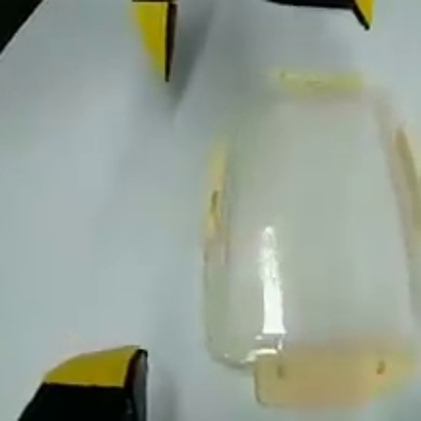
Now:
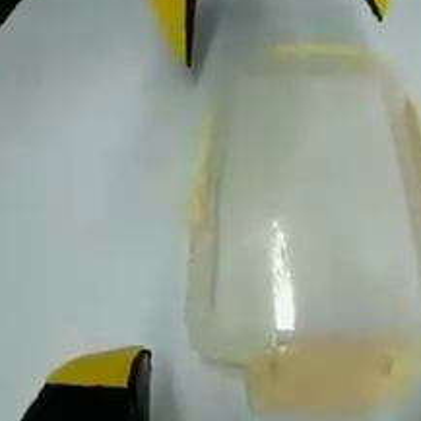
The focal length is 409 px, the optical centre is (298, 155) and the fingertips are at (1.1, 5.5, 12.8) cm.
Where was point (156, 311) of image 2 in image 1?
[160, 315]
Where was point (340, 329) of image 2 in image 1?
[337, 334]
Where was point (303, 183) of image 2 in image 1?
[300, 198]
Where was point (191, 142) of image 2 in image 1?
[189, 157]
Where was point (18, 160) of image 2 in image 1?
[30, 170]
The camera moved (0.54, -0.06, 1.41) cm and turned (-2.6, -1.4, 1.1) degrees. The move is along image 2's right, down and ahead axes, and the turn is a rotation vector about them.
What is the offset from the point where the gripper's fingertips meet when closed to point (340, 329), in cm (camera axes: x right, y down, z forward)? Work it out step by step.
In image 1: (337, 334)
Lens distortion: too large to triangulate
Estimated depth ≈ 15.8 cm
Right of the camera ≈ 1.7 cm
Down from the camera ≈ 7.2 cm
From the fingertips = (right, down, depth) - fingertips = (1.7, 7.2, 15.8) - (1.1, 5.5, 12.8) = (0.6, 1.7, 3.0) cm
Between the fingers? no
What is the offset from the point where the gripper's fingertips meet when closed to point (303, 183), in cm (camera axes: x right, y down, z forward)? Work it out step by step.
In image 1: (300, 198)
Lens distortion: small
Corrected for the turn = (300, 198) rotated by (2.6, 1.4, -1.1) degrees = (311, 179)
Parallax in x = 311 - 303 = 8 px, too small to triangulate
Estimated depth ≈ 20.4 cm
Right of the camera = (x - centre x) · depth / focal length = (303 - 298) · 20.4 / 409 = 0.2 cm
Down from the camera = (y - centre y) · depth / focal length = (183 - 155) · 20.4 / 409 = 1.4 cm
From the fingertips = (right, down, depth) - fingertips = (0.2, 1.4, 20.4) - (1.1, 5.5, 12.8) = (-0.9, -4.1, 7.6) cm
Between the fingers? no
